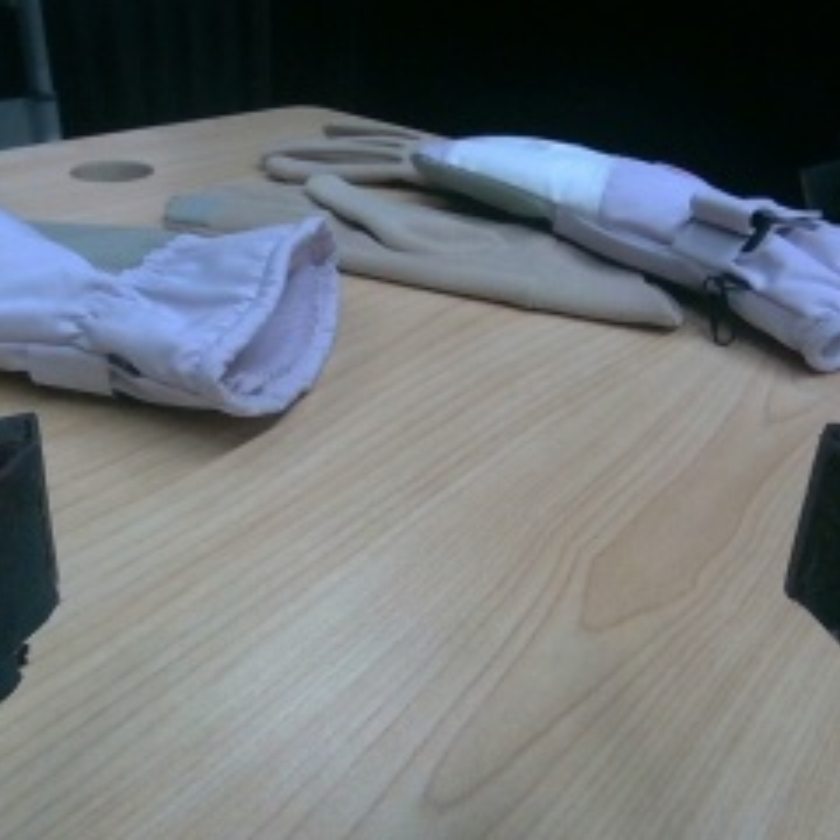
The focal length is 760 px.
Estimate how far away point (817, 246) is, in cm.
29.4
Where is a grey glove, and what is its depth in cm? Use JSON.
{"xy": [418, 246], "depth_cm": 34.3}
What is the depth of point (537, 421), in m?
0.247
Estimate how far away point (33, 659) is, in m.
0.158
